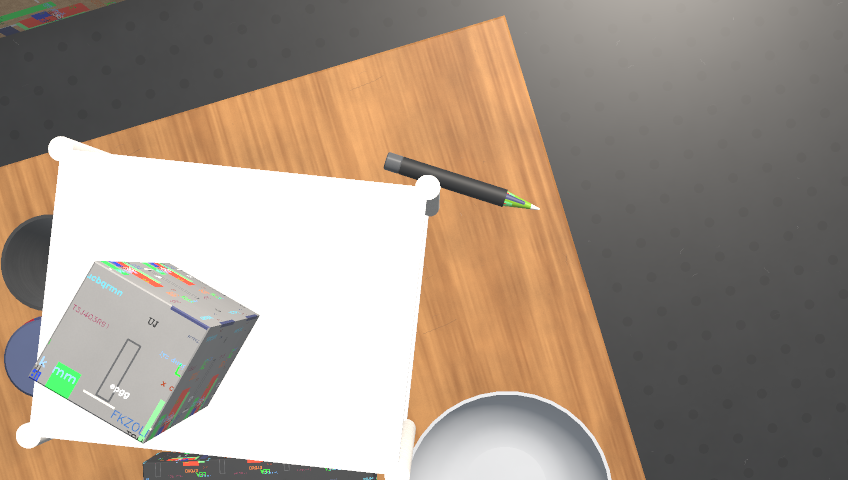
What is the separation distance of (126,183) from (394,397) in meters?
0.24

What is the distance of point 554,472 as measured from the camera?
3.926ft

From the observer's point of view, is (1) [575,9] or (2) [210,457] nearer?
(2) [210,457]

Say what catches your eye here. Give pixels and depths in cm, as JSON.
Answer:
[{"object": "box", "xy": [143, 346], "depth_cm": 72.4}]

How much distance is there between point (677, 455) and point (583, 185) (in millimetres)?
398

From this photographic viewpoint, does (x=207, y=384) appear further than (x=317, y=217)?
No

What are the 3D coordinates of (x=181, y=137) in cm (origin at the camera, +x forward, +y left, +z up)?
(121.2, 22.0, 9.3)

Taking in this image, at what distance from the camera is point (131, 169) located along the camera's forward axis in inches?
36.73

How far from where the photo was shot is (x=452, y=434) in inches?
46.66

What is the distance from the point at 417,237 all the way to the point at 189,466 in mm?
344

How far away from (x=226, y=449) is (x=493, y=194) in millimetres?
379

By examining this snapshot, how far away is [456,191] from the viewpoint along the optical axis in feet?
3.93

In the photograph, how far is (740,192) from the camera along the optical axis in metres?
1.87

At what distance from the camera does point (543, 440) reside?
1.19m

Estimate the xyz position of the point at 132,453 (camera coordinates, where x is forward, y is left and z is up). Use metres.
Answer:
(1.205, 0.263, -0.192)

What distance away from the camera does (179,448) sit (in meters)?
0.93

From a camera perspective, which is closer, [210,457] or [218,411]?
[218,411]

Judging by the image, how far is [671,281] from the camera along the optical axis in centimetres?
186.8
